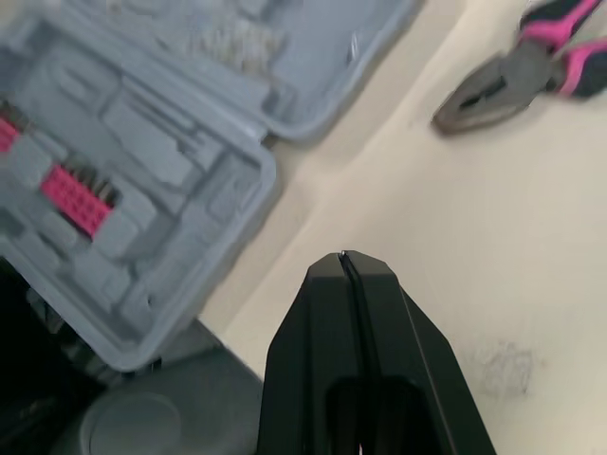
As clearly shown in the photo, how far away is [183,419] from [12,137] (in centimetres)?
20.6

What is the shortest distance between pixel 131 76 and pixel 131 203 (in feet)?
0.234

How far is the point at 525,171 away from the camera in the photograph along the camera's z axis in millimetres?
164

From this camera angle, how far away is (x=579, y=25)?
162 mm

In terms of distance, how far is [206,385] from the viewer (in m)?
0.285

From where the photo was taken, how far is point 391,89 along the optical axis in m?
0.185

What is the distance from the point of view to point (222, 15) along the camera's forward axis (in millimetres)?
204

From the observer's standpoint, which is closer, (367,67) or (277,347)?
(277,347)

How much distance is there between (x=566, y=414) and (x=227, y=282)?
153 mm

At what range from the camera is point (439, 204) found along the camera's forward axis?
16.9 cm

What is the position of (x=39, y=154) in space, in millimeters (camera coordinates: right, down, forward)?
(-142, -40, 195)

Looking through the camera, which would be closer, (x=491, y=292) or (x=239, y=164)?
(x=491, y=292)

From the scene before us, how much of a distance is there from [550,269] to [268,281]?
0.123 metres

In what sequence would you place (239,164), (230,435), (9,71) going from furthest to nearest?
(230,435)
(9,71)
(239,164)

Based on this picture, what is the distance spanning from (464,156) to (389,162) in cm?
3.4

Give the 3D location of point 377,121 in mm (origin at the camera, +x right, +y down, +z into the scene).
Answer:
(36, -53, 183)

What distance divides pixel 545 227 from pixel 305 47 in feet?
0.467

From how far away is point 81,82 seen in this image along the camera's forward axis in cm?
21.2

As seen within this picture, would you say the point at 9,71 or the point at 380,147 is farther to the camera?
the point at 9,71

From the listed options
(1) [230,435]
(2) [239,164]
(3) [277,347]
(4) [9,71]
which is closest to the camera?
(3) [277,347]

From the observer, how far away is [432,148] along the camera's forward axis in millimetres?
175

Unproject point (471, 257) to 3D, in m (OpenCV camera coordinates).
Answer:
(0.073, 0.012, 0.162)

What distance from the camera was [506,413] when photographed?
0.147 meters
